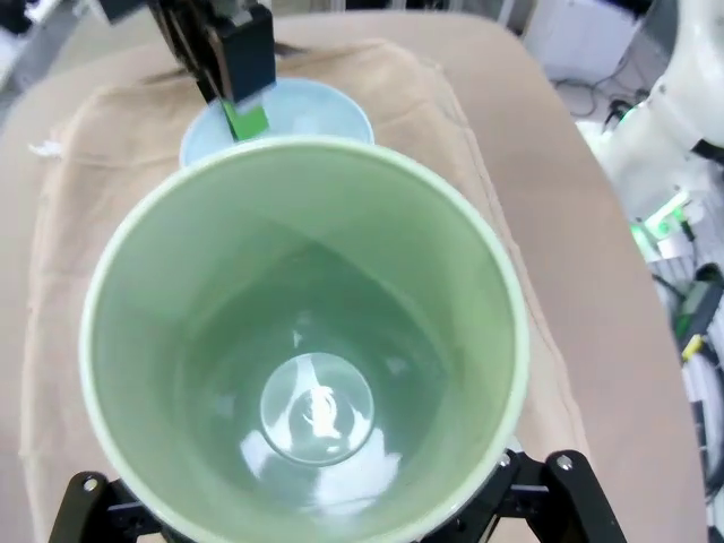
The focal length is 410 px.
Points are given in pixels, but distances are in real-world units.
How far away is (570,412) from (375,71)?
0.302 m

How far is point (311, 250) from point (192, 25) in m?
0.139

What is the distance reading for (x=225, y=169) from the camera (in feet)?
0.320

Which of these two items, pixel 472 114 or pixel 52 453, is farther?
pixel 472 114

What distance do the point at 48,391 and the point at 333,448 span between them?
0.609 ft

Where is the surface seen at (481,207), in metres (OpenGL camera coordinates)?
(0.088, 0.050, -0.270)

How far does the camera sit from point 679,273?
1.468 ft

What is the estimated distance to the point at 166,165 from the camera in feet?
0.912

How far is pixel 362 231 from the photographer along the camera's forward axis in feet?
0.385

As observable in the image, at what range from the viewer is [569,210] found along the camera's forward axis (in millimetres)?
295

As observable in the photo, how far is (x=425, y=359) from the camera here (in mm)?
133

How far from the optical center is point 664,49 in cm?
202.8

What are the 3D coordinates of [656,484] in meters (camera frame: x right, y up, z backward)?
(0.216, -0.146, -0.208)

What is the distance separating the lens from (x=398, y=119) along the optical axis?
11.70 inches

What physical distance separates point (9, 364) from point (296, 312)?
0.241 meters

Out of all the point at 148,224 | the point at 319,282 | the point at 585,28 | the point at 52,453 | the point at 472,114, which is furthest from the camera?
the point at 585,28

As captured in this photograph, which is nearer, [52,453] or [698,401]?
[52,453]
